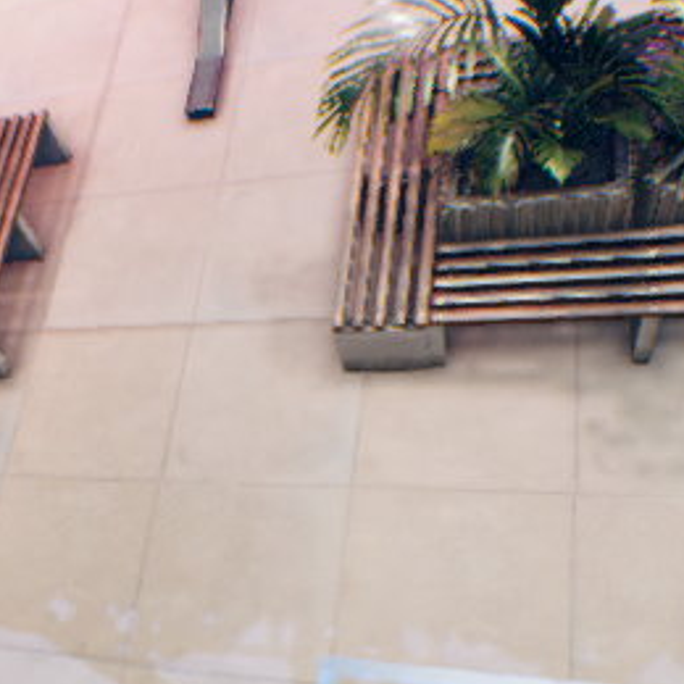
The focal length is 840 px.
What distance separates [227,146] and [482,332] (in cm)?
323

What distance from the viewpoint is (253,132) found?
27.9 feet

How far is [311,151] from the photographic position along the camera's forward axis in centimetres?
824

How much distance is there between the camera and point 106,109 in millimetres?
9135

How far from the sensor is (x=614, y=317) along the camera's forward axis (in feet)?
19.9

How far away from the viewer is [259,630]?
575 centimetres

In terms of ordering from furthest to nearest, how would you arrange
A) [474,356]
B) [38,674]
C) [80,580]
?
[474,356], [80,580], [38,674]

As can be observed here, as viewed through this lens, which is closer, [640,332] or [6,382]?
[640,332]

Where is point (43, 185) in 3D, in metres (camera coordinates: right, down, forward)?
(-3.09, -1.59, 8.70)

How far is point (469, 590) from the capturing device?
5737mm

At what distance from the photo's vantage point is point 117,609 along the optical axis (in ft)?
19.6

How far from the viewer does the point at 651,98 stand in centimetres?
492

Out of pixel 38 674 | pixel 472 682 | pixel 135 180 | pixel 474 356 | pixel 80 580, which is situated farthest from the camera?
pixel 135 180

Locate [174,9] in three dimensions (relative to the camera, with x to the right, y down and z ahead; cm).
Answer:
(-189, -348, 978)

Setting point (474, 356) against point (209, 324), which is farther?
point (209, 324)

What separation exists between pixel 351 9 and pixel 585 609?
20.4 feet

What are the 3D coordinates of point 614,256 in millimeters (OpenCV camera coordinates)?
(1706, -477, 6303)

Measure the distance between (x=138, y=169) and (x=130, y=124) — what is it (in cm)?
65

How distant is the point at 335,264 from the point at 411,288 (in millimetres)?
697

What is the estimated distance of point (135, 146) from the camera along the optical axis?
8.74m

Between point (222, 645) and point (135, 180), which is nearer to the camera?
point (222, 645)

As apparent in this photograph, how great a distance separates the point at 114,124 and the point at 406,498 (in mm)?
5189

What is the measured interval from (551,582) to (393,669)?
3.82 feet
